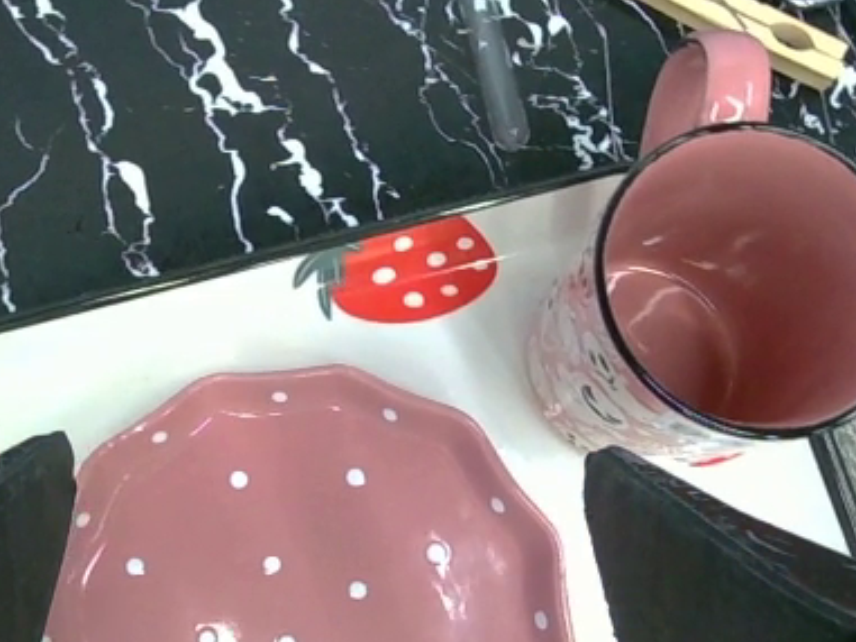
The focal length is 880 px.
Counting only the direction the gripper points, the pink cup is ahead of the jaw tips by 5.3 inches.
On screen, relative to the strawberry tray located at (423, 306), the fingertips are lower.
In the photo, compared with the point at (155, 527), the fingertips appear higher.
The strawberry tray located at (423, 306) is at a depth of 13.9 inches.
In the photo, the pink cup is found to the right of the gripper.
